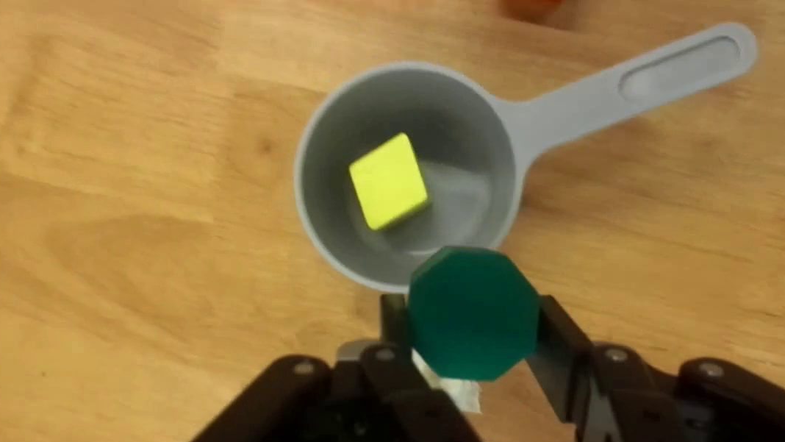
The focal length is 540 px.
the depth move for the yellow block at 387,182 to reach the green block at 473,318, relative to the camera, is closer
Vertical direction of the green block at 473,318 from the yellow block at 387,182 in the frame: down
